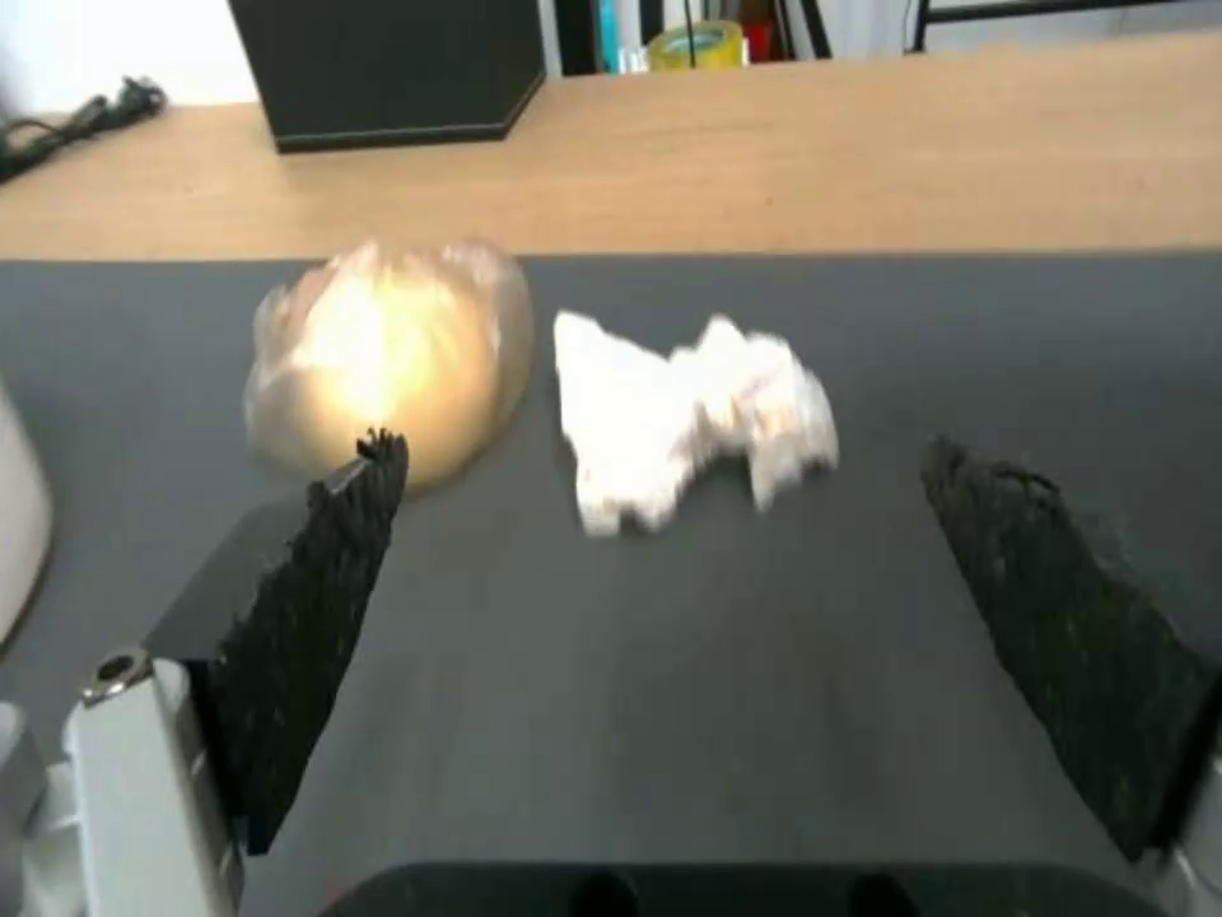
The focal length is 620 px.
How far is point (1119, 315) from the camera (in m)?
0.286
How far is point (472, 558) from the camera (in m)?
0.224
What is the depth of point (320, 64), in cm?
45.4
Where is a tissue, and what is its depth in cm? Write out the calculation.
Position in the image: (689, 414)
Endpoints: (560, 425), (827, 395)
Size in pixels = sqrt((827 - 560)^2 + (425 - 395)^2) = 269 px
Physical size: about 9.6 cm
Distance from the camera = focal length * physical size / size in pixels = 620 * 9.6 / 269 = 22.1 cm
